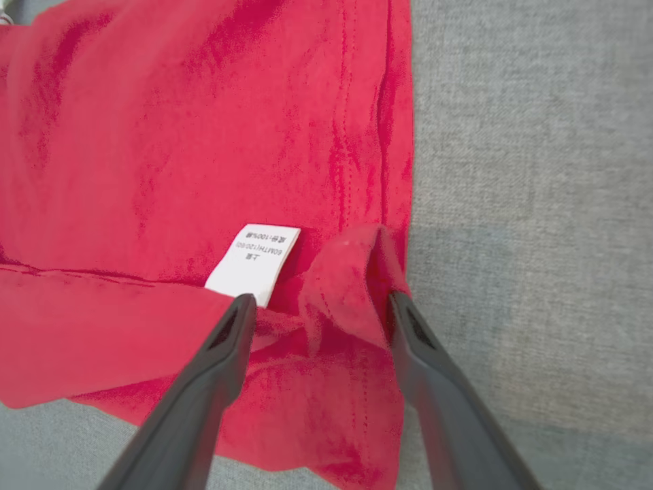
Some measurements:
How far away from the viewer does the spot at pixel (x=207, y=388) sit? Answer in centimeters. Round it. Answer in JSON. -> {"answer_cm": 7}
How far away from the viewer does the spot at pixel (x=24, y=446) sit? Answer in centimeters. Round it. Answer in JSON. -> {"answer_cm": 19}
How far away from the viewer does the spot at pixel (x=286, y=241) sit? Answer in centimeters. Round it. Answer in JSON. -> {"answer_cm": 12}
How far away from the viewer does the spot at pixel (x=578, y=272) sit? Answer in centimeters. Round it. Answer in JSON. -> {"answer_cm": 10}
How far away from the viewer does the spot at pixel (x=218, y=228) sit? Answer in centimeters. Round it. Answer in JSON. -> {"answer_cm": 14}
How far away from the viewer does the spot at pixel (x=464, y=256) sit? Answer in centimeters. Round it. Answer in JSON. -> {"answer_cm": 11}
